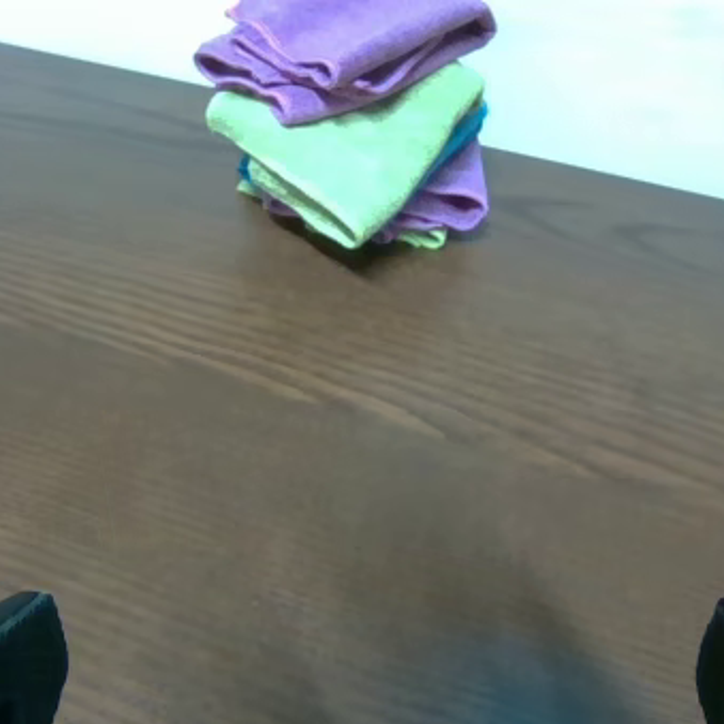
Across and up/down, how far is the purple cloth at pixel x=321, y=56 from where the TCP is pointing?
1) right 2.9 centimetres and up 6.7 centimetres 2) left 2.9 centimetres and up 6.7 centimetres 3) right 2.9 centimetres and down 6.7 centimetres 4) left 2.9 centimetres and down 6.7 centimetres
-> 2) left 2.9 centimetres and up 6.7 centimetres
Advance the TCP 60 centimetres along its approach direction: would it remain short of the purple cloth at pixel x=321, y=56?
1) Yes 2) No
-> 2) No
